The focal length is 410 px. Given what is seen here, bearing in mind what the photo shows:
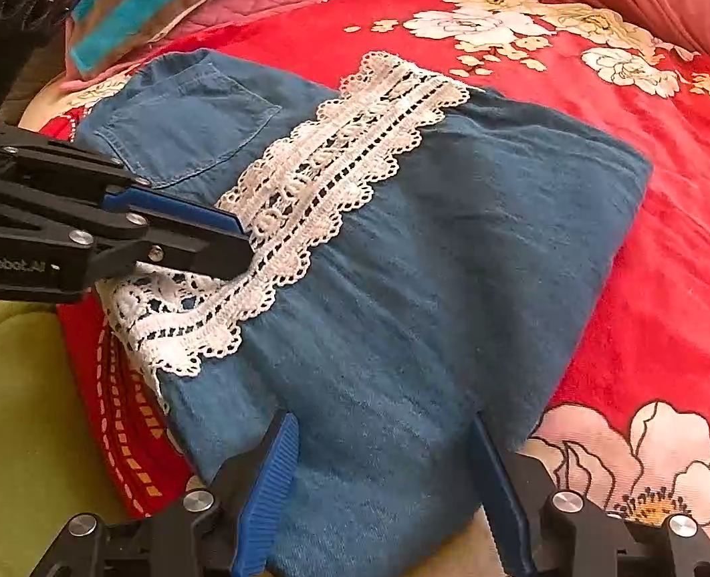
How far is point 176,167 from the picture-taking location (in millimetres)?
212

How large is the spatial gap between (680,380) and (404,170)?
139 millimetres

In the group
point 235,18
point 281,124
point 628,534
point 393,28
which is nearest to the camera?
point 628,534

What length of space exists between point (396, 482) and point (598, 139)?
17.4 cm

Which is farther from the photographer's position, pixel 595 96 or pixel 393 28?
pixel 393 28

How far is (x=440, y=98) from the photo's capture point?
0.188 metres

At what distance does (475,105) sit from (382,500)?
178 mm

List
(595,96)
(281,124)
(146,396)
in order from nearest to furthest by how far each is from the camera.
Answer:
(146,396)
(281,124)
(595,96)

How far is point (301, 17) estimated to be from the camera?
461 mm

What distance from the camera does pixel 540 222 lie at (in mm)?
141

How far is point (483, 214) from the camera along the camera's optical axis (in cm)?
14.6

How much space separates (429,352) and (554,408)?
0.145 feet

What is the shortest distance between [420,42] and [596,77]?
0.549 feet

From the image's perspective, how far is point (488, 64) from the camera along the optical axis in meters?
0.296

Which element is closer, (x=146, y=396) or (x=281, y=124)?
(x=146, y=396)

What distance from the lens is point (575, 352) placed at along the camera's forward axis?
12.6cm

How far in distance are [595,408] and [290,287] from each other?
0.112 metres

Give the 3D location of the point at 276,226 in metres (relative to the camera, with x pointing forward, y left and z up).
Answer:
(0.166, 0.032, 0.026)

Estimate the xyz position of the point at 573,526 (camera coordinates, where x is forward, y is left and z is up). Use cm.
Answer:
(6.0, -4.1, -4.5)

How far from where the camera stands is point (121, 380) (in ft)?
0.502

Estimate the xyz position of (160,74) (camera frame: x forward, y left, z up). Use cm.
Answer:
(26.0, 15.0, 16.6)

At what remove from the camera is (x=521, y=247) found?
13.6 cm
